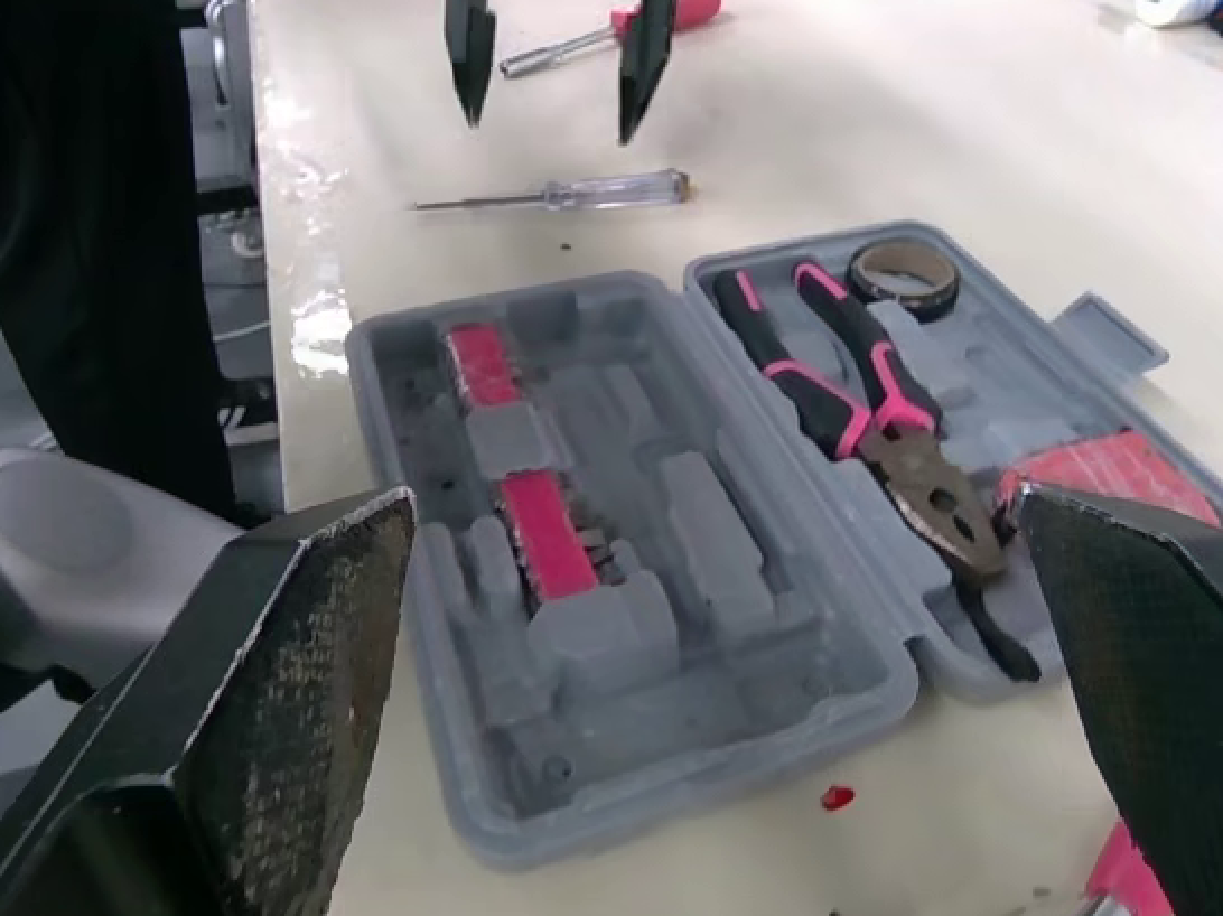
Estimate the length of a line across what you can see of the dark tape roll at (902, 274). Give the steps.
True span ≈ 4.4 cm
Edge pixels: (853, 256), (958, 296)
Span in pixels = sqrt((958 - 853)^2 + (296 - 256)^2) = 112 px
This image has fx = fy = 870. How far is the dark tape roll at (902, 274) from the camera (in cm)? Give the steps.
Distance from the camera = focal length * true span / span in pixels = 870 * 4.4 / 112 = 34.2 cm
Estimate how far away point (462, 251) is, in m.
0.379
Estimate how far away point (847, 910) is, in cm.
19.5
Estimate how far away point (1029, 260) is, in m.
0.392
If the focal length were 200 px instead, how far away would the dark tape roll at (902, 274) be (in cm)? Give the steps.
Distance from the camera = focal length * true span / span in pixels = 200 * 4.4 / 112 = 7.9 cm
